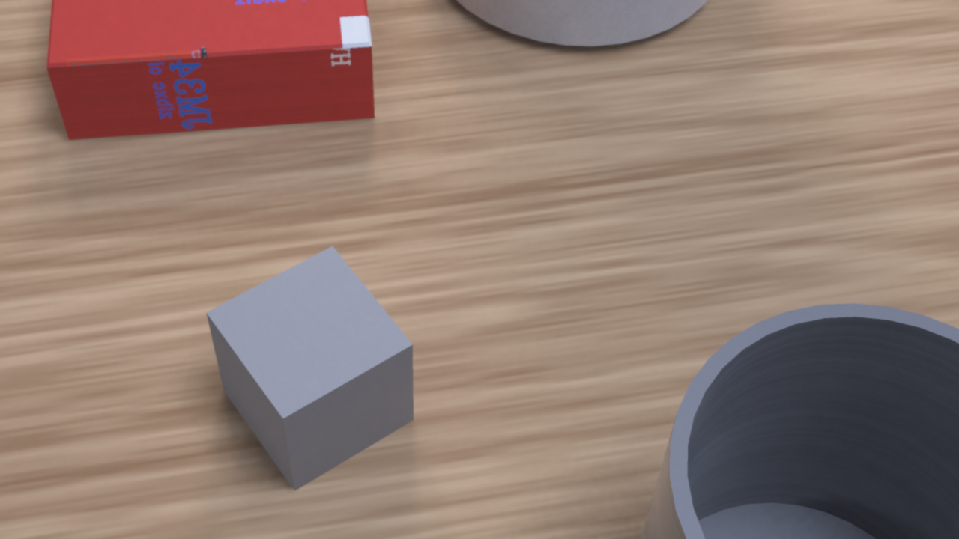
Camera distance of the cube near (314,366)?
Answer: Estimated at 29.8 centimeters.
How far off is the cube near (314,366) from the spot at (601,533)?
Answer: Straight line: 7.5 centimeters.
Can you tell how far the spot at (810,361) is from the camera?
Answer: 26.5 centimeters, roughly.
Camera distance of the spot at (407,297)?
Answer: Estimated at 34.9 centimeters.
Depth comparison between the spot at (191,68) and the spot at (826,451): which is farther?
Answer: It's the spot at (191,68).
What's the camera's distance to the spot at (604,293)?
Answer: Roughly 35.2 centimeters.
